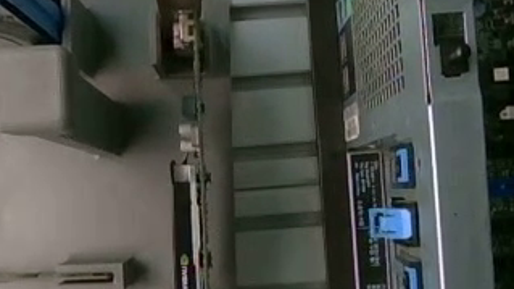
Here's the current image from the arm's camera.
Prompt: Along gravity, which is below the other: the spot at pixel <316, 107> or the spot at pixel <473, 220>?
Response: the spot at pixel <316, 107>

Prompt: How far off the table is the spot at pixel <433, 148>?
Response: 15.4 centimetres

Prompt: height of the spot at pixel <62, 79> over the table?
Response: 13.5 centimetres

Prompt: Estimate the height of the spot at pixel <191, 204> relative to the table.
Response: 7.0 centimetres

